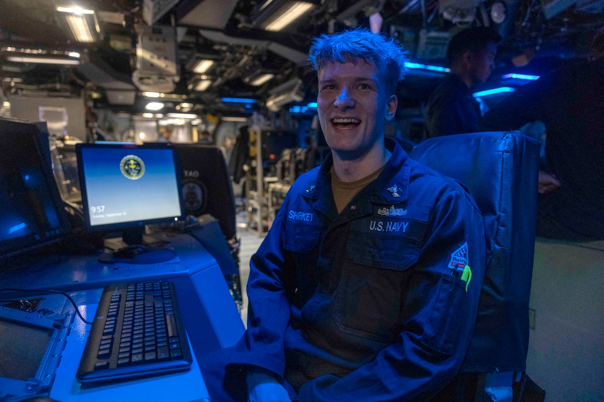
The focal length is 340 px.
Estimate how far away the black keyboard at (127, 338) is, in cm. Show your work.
Opposite edges: (81, 358), (191, 358)
Real span ≈ 26.0 cm
Span in pixels = 191 - 81 = 110 px
Distance = focal length * real span / span in pixels = 340 * 26.0 / 110 = 80.4 cm
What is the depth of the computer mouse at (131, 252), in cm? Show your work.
Opposite edges: (114, 257), (145, 245)
Real span ≈ 14.7 cm
Span in pixels = sqrt((145 - 114)^2 + (257 - 245)^2) = 33 px
Distance = focal length * real span / span in pixels = 340 * 14.7 / 33 = 151.5 cm
